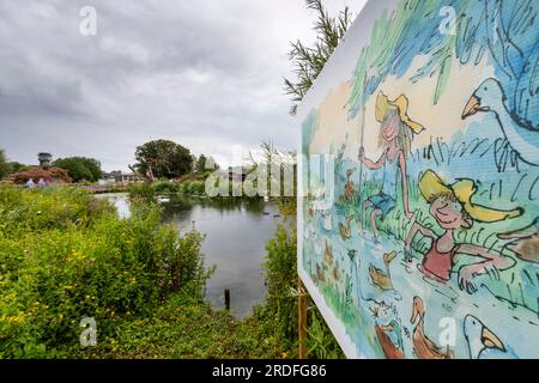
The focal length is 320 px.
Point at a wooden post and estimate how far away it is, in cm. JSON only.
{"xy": [302, 318], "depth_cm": 237.0}
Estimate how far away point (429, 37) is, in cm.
86.3
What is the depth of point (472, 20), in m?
0.751
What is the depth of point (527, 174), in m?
0.654
